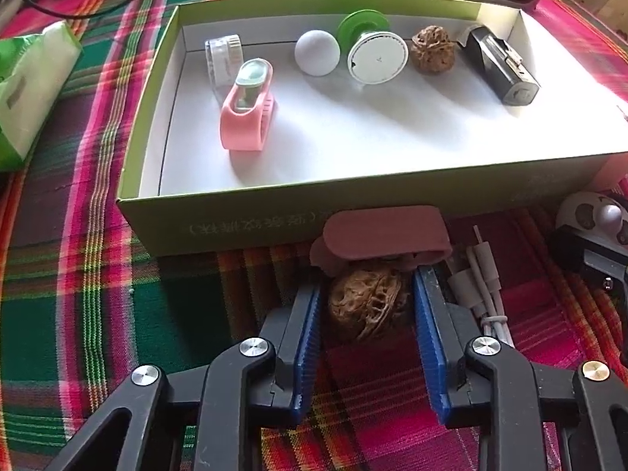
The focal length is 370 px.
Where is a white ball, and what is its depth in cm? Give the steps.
Position in the image: (317, 53)
Edges: (294, 53), (340, 53)
Apparent span = 340 - 294 = 46 px
Physical span ~ 2.5 cm
Distance from the camera = focal length * physical span / apparent span = 370 * 2.5 / 46 = 20.1 cm
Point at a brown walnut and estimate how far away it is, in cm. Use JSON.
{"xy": [368, 308], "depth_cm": 10.2}
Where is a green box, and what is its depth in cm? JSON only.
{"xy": [308, 209], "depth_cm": 11.9}
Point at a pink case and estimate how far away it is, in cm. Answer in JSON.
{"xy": [385, 237], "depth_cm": 11.9}
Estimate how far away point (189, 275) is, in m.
0.12
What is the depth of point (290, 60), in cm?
20.6
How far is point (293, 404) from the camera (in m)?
0.07
